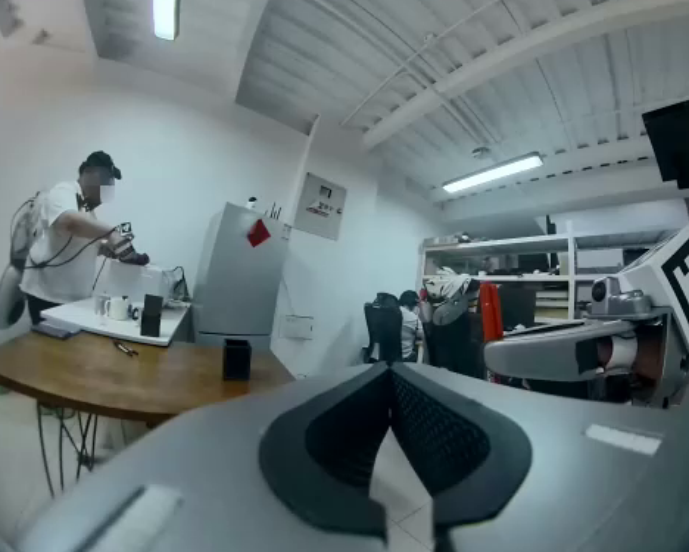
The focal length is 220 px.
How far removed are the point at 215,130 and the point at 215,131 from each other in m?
0.016

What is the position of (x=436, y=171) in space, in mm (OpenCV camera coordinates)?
(1303, -1538, 2833)

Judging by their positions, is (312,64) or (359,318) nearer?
(312,64)

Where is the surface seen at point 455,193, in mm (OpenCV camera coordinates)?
(1837, -1397, 3259)

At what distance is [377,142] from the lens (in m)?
2.295

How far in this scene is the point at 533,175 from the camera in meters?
2.199

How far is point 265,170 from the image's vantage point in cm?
211.8

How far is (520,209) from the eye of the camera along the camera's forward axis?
8.323 feet

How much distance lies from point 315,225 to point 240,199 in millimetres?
765

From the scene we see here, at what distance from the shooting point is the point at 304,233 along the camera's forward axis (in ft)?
6.950

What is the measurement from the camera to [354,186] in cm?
238.1

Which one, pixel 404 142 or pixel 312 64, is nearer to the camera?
pixel 312 64

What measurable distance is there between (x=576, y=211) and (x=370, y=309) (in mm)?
3345

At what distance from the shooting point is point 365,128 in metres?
2.311

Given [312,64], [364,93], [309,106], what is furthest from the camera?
[309,106]

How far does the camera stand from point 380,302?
2113 millimetres

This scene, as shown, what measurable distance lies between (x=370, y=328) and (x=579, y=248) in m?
2.589

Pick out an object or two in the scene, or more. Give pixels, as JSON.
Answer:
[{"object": "ceiling", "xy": [364, 16]}]
